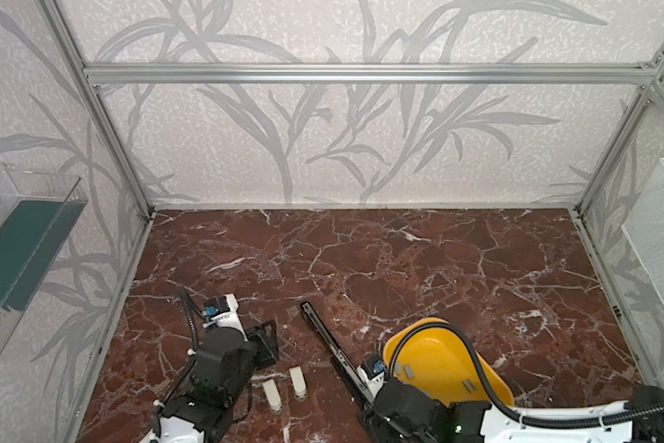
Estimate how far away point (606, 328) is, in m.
1.02
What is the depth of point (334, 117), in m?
1.07
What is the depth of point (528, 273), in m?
1.11
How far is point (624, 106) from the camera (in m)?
1.05
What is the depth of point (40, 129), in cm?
86.6
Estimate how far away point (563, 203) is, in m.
1.28
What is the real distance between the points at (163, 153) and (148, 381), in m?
0.55
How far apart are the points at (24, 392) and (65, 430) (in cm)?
14.2
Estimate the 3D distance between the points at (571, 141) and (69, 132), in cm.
113.9
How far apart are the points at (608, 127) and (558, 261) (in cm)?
33.8
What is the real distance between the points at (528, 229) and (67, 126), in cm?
109.5
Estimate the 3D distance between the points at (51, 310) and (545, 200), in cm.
122.3
